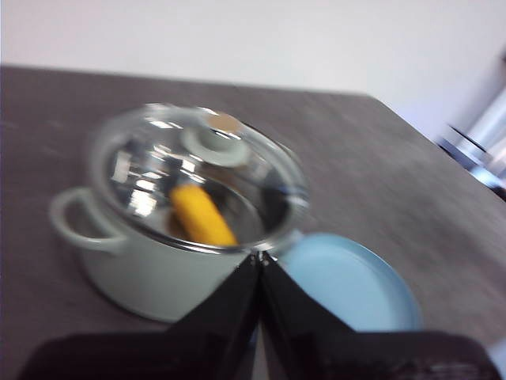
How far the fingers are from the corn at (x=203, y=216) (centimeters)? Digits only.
28.1
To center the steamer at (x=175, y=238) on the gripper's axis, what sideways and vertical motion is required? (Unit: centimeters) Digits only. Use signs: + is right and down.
[-6.9, 7.0]
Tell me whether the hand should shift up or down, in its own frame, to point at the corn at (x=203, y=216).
down
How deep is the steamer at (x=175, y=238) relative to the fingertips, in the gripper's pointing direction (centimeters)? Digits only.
15.0
